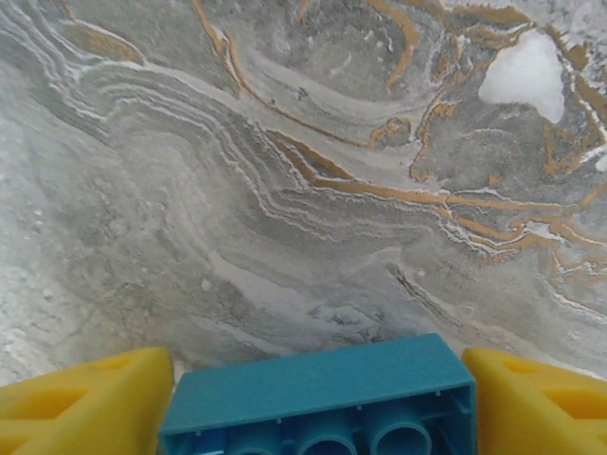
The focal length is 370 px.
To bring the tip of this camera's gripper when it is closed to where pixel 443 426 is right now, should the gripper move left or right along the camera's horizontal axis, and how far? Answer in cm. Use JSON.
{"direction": "right", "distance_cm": 2.8}

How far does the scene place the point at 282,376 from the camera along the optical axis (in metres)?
0.082

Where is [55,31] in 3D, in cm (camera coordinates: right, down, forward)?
(-5.2, -4.1, 7.6)

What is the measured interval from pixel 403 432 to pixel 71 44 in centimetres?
10.9

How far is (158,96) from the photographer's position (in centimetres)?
8.0

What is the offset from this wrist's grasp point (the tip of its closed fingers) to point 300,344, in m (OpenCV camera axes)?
(-0.003, -0.005, 0.003)

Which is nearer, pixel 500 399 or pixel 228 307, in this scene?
pixel 500 399

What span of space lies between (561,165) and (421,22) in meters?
0.048

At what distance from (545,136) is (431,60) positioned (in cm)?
3.4

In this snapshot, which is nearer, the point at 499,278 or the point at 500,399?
the point at 500,399

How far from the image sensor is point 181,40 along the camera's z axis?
0.078 metres

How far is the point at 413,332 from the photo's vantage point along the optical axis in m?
0.097

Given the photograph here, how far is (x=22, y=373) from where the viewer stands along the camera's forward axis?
0.303 ft

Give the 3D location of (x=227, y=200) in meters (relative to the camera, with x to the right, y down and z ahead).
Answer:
(-0.019, -0.006, 0.086)

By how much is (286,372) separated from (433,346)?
0.114 feet

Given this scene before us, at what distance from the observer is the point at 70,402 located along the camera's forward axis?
0.070 metres

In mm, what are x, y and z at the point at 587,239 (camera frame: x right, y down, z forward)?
(72, 3, 95)

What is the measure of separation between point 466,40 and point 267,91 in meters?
0.046

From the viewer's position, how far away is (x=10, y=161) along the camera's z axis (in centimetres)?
8.1

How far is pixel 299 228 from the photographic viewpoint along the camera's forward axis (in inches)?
3.50

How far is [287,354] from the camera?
0.096 metres

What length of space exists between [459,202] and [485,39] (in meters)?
0.037

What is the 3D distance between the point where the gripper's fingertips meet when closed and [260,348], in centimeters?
1.4

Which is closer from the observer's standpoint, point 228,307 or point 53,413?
point 53,413
